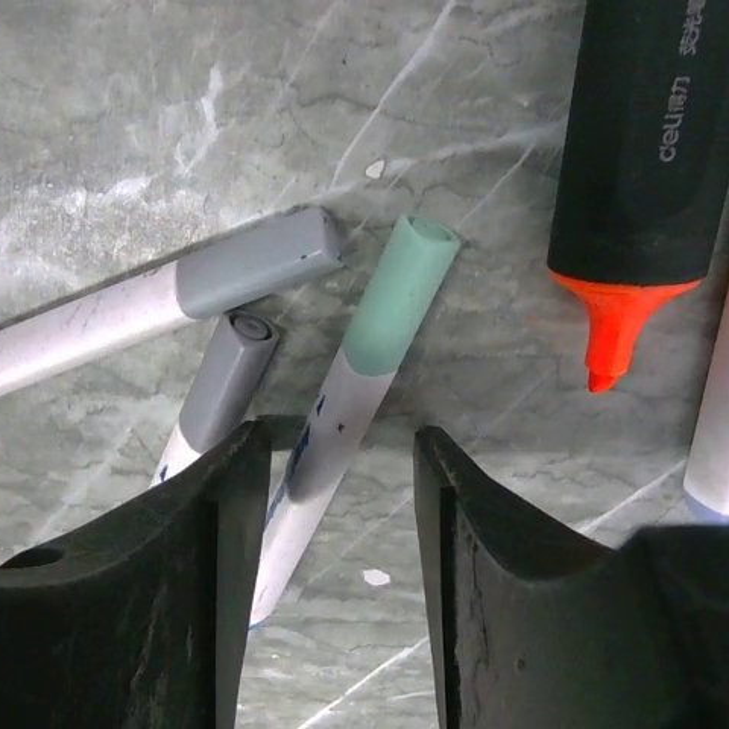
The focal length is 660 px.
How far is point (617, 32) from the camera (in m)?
0.094
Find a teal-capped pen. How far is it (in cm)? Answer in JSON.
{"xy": [325, 441], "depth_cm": 14.2}
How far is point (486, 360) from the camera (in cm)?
13.9
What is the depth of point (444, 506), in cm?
11.0
